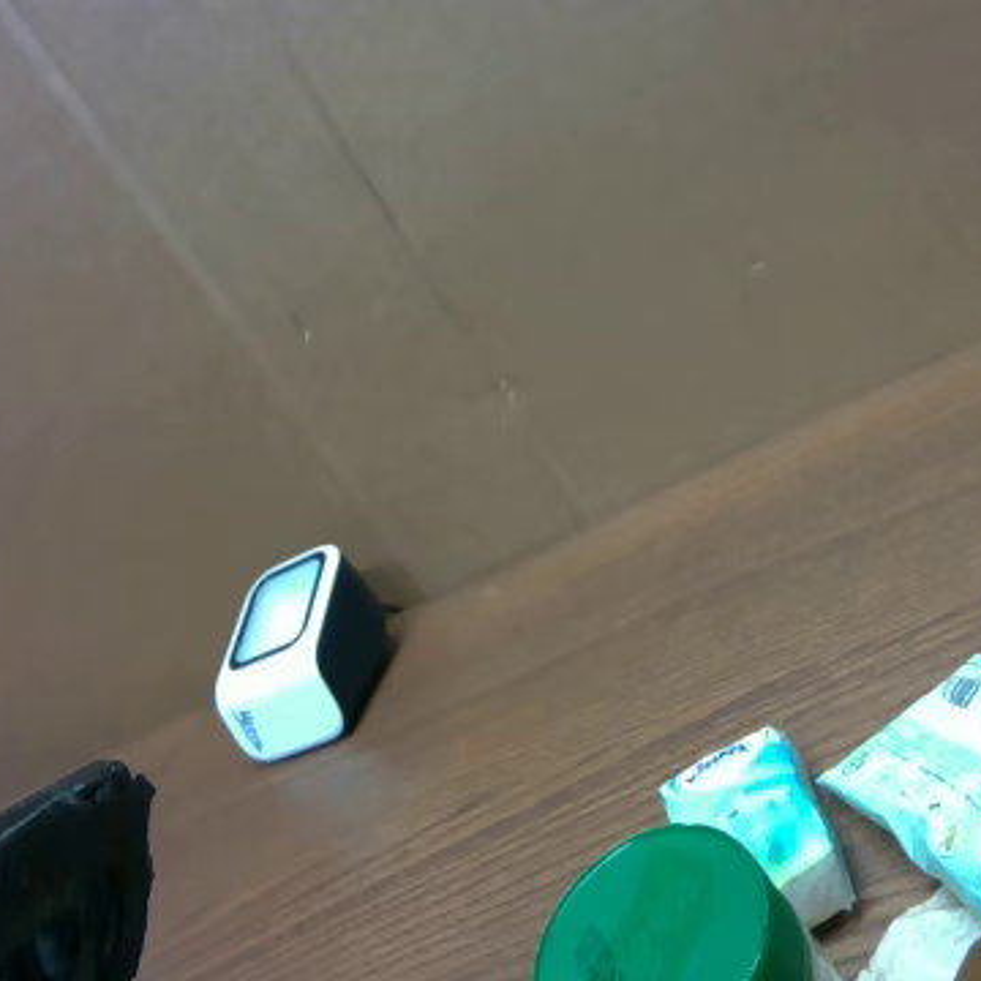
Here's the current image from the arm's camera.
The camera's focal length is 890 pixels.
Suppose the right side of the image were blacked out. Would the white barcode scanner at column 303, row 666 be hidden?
no
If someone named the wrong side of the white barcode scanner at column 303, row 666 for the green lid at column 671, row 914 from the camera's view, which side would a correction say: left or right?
right
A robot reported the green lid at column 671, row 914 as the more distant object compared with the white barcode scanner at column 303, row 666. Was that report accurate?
no
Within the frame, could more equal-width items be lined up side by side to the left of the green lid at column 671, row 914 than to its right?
yes
